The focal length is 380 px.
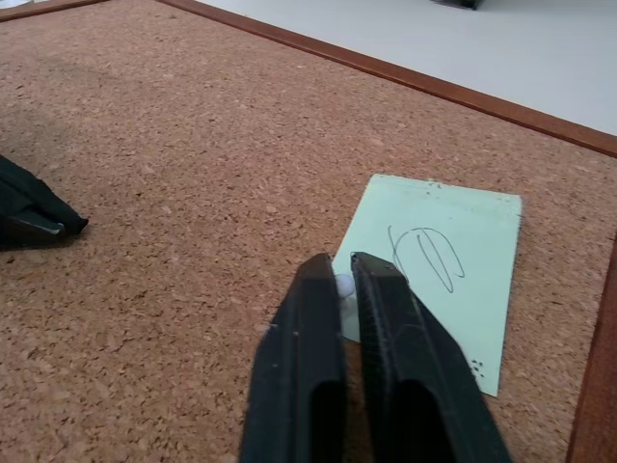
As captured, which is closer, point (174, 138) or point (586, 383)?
point (586, 383)

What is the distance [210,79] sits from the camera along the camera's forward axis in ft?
0.665

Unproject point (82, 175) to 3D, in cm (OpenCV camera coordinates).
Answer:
(-8.3, -2.1, 14.1)

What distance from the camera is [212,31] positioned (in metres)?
0.257

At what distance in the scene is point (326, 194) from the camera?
140mm

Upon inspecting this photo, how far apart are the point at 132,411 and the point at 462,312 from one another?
0.087 meters

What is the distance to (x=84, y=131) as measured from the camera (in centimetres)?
16.2

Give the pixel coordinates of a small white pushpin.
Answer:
(343, 286)

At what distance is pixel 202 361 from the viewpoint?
93 mm

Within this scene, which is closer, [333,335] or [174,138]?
[333,335]

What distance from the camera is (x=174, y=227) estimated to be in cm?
12.5

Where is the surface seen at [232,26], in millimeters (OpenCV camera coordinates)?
(-50, -144, 264)

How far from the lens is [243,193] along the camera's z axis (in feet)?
0.452

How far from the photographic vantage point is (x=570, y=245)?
128 millimetres

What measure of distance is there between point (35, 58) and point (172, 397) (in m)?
0.221

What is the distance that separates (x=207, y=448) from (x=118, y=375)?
2.8 cm

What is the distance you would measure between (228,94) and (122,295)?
4.88 inches

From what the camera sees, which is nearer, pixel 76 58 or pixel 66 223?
pixel 66 223
